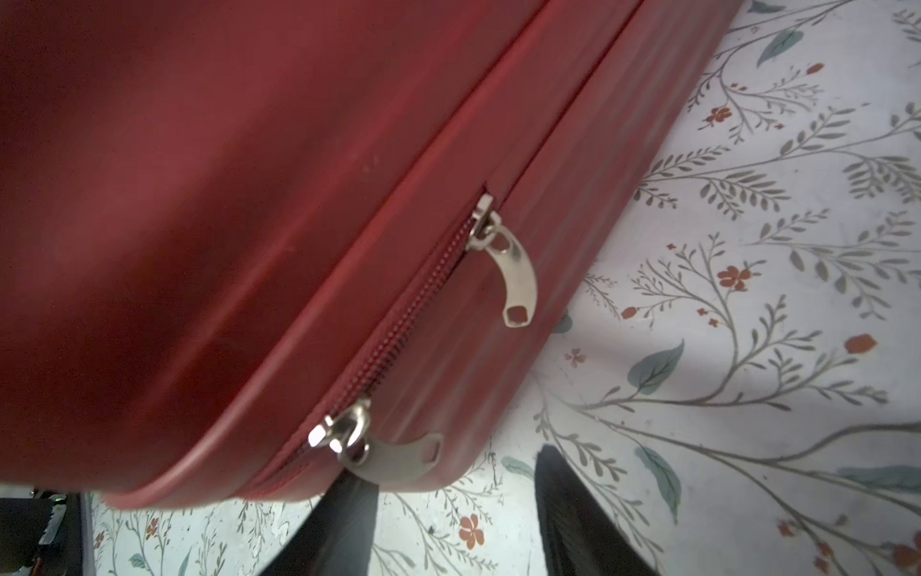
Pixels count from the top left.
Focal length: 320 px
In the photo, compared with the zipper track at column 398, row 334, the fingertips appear lower.
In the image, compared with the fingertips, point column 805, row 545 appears lower.
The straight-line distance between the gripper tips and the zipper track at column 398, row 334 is 4.4 cm.
